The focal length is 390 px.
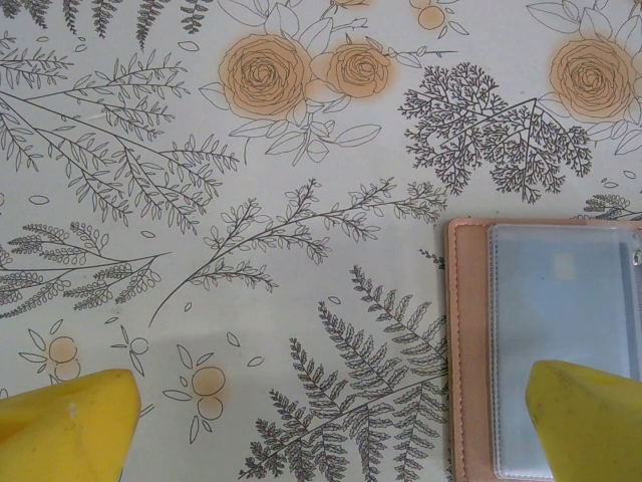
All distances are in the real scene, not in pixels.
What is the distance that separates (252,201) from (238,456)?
99mm

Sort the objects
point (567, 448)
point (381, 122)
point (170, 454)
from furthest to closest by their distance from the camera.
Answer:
point (381, 122) > point (170, 454) > point (567, 448)

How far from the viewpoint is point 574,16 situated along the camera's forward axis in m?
0.180

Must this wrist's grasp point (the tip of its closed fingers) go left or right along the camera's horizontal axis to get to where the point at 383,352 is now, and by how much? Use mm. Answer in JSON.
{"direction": "right", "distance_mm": 22}

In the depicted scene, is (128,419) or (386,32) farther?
(386,32)

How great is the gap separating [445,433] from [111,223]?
0.517ft

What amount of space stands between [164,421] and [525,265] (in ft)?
0.501

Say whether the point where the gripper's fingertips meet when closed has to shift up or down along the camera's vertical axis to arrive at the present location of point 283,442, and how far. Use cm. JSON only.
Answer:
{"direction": "down", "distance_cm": 4.2}

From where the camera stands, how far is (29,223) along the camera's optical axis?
0.157 meters

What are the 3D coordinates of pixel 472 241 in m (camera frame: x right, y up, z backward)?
(0.060, 0.000, -0.158)

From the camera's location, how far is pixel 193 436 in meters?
0.148

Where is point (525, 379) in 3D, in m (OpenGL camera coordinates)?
(0.076, -0.052, -0.148)

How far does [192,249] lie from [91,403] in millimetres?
86

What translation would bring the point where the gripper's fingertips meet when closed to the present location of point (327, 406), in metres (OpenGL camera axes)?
(-0.001, -0.030, -0.058)

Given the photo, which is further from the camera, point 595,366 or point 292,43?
point 292,43

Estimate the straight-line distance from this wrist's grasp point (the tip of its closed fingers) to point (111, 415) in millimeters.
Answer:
49

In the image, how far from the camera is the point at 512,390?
14.7cm

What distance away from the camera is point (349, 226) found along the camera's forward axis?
6.37 inches

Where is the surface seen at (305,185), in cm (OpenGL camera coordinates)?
(-0.8, 2.4, -16.4)

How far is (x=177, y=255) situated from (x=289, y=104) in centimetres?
7.9

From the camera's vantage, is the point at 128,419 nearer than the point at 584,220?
Yes

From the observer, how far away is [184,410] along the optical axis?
5.88 inches

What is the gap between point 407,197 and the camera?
0.164 meters

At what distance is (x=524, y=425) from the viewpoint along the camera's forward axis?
0.146 meters

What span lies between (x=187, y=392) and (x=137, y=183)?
87 millimetres

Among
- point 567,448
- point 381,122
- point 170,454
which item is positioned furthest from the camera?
point 381,122

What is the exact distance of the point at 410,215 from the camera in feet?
0.536
